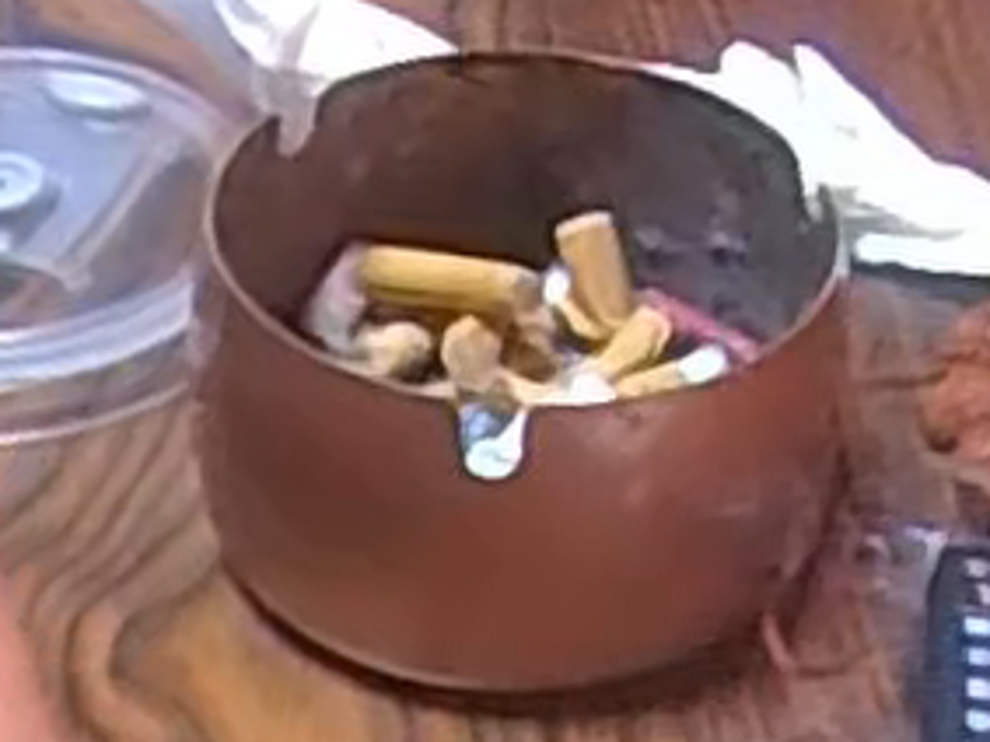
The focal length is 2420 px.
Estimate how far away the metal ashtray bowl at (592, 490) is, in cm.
33.5
